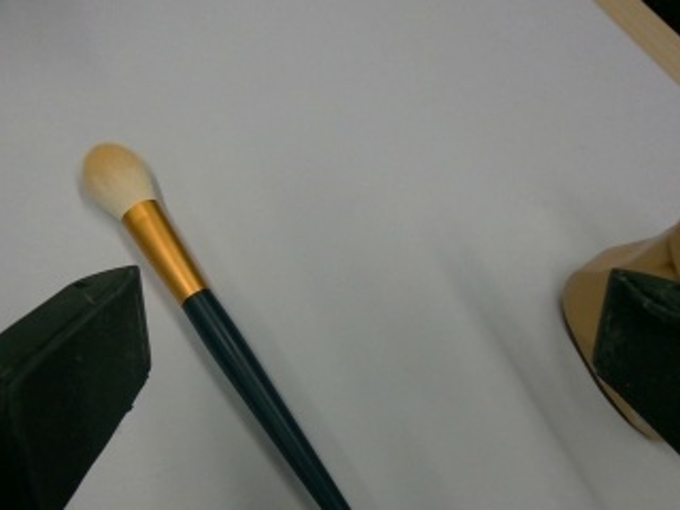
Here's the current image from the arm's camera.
What depth does the camera see point (x=162, y=96) at?
Around 0.227 m.
Camera-wise, point (x=111, y=419) or the handle seen at (x=253, y=394), which is closer?
Point (x=111, y=419).
Tell me the distance from the camera to point (x=205, y=392).
Around 0.165 m.
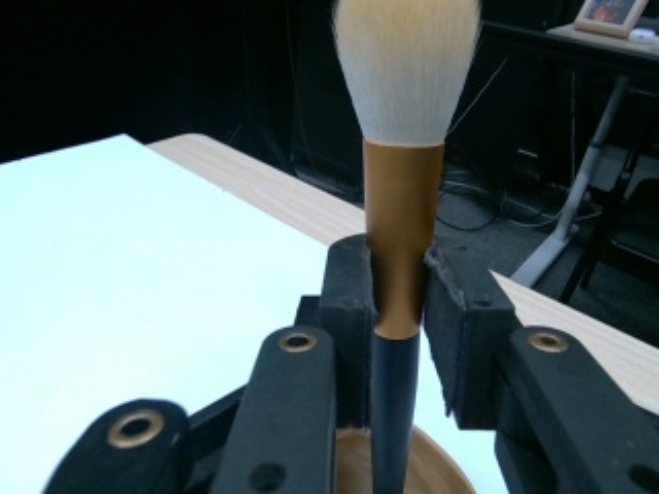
What depth does the camera see the copper-ferruled white-bristled brush seen at (x=398, y=194) at?
Around 0.082 m.
Camera-wise, point (x=657, y=326) or point (x=307, y=416), which is closer?
Point (x=307, y=416).
Tell me the distance from the camera to point (x=400, y=239).
Around 0.087 m.
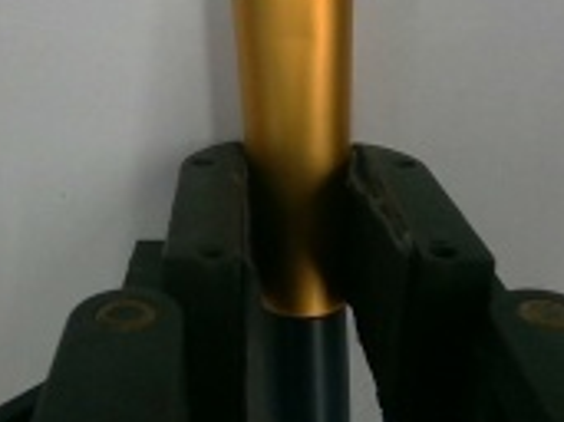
What depth does the camera see the brush seen at (x=291, y=80) at?
Around 0.082 m.
Camera-wise, point (x=222, y=90) or point (x=186, y=295), which is closer?
Point (x=186, y=295).
Tell me the distance from the camera to point (x=44, y=120).
Around 0.099 m.
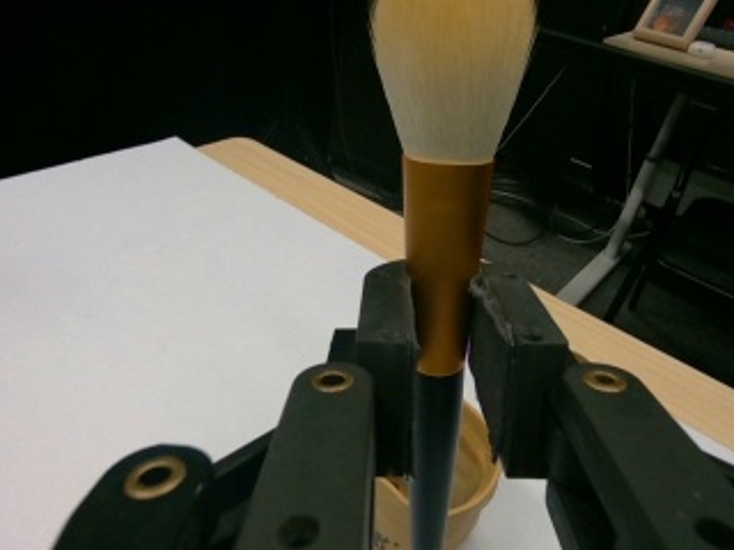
What depth does the camera see point (x=37, y=250) at?
Around 0.452 m.
Camera-wise, point (x=221, y=198) or the brush seen at (x=443, y=207), which is closer?
The brush seen at (x=443, y=207).
Tell me the distance from the camera to point (x=659, y=177).
Around 1.426 m.
